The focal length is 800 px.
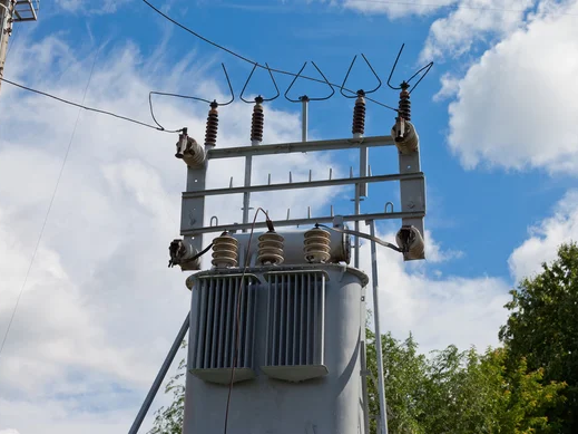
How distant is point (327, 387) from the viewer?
8.91 meters

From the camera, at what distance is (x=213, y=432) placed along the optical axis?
9004 millimetres

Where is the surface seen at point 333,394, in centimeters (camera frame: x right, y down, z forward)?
(50, 197, 888)

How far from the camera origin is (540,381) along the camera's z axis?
110 ft

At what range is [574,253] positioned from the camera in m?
37.4

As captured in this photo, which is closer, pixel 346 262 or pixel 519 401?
pixel 346 262

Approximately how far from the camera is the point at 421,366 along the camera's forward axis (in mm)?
29204

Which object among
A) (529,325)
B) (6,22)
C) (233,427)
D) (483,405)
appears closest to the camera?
(233,427)

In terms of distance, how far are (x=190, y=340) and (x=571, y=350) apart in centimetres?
2925

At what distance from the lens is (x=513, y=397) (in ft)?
99.3

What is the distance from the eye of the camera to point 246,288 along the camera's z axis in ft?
30.7

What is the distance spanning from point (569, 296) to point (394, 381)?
13.1 meters

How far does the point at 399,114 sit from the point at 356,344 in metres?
3.38

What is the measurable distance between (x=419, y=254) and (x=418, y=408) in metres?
19.2

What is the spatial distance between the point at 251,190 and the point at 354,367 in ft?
10.4

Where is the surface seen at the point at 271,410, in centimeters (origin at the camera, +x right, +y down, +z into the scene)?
(-20, 216, 892)

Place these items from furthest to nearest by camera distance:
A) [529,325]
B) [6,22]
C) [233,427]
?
[529,325] > [6,22] > [233,427]

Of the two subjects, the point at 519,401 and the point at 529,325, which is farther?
the point at 529,325

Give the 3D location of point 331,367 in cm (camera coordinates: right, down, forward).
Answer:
(48, 169, 896)

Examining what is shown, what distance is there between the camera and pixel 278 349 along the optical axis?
29.4 ft

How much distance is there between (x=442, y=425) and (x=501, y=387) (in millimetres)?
4341

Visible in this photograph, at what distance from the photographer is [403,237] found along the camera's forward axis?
1006cm

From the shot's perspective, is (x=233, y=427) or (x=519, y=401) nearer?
(x=233, y=427)
